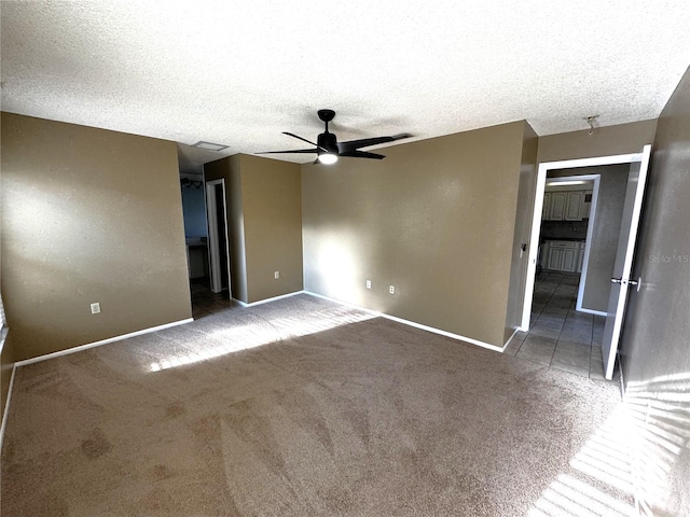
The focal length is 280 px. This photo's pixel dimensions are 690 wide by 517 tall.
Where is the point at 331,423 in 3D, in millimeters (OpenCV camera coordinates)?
(-95, 1172, 2006)

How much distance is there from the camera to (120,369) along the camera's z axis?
2.70 metres

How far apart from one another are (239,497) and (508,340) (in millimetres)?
3026

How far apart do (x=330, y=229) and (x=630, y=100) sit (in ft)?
11.7

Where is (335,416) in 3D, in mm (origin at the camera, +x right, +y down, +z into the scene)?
(-67, 1160, 2080)

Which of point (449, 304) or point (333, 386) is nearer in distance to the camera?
point (333, 386)

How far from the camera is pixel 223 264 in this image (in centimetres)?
544

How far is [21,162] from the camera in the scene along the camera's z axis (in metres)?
2.63

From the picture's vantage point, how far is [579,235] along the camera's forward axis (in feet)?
21.5

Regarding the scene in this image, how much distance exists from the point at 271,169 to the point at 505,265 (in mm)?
3631

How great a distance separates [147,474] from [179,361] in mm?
1371

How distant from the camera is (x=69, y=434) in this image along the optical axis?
1.91 metres

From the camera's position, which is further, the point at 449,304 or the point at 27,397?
the point at 449,304

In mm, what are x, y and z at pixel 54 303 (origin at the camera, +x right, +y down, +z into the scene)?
(-2963, 456, 2889)

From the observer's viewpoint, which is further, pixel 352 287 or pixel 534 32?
pixel 352 287

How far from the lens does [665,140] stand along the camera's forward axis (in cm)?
211

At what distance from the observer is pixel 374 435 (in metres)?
1.90

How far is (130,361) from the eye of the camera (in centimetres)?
285

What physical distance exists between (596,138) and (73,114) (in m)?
5.11

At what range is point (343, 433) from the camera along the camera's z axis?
1.92 metres

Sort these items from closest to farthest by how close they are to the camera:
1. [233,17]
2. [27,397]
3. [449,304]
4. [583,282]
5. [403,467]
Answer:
[233,17], [403,467], [27,397], [449,304], [583,282]

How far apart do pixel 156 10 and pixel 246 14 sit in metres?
0.40

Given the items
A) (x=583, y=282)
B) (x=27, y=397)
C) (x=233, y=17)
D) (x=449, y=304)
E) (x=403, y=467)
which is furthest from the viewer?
(x=583, y=282)
